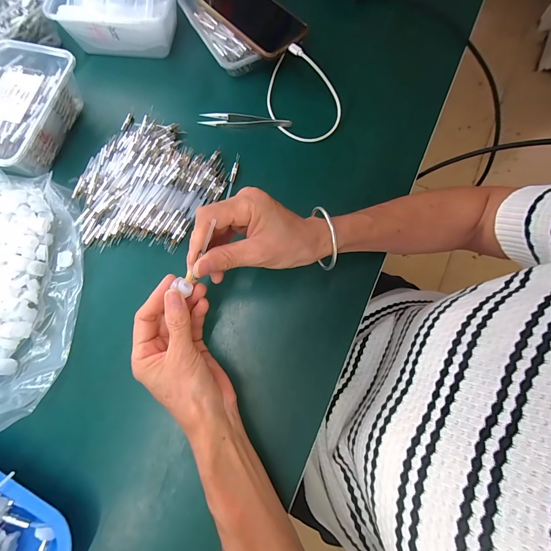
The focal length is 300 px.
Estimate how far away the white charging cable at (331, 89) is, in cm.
39.5
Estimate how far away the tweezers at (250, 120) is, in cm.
40.2
